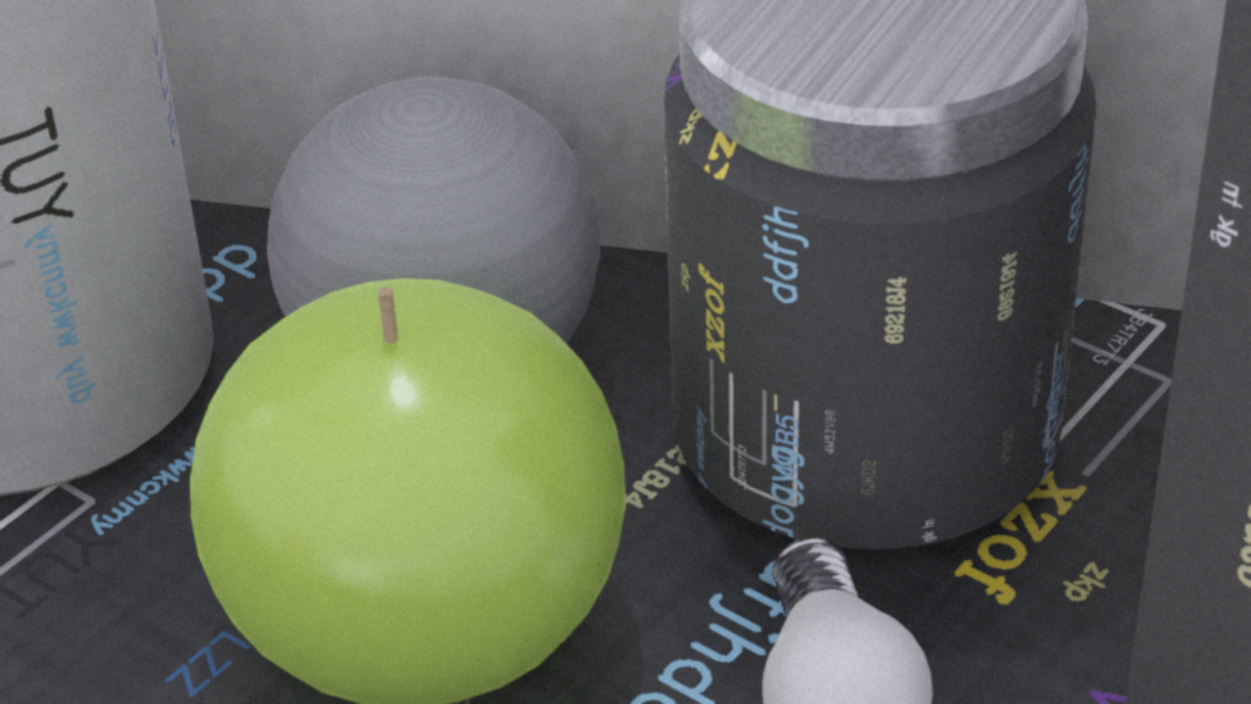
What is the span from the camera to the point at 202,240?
22.21 inches

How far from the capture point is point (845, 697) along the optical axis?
0.42 m

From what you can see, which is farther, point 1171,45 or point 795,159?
point 1171,45

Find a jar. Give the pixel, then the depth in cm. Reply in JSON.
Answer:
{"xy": [875, 256], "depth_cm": 42.9}

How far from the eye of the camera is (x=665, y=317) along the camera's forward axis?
0.54 metres

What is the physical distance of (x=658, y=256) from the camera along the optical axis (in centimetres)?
55.4

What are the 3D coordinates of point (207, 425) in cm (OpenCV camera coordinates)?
(-7.2, 1.3, 43.5)

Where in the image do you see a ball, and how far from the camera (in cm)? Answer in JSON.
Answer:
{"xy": [437, 201], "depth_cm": 47.3}

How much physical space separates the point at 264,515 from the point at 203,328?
109 mm

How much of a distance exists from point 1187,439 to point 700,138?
0.10 metres

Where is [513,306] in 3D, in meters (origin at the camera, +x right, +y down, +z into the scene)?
(-0.020, -0.008, 0.445)

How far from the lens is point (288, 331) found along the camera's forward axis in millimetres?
434

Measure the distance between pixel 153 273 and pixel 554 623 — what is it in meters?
0.12

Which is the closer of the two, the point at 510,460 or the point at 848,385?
the point at 510,460

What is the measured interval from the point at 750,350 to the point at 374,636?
0.288 ft

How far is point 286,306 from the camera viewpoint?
1.620 ft

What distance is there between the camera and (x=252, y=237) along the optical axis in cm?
56.4

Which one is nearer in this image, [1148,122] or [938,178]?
[938,178]

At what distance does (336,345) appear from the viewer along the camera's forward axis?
0.42 m
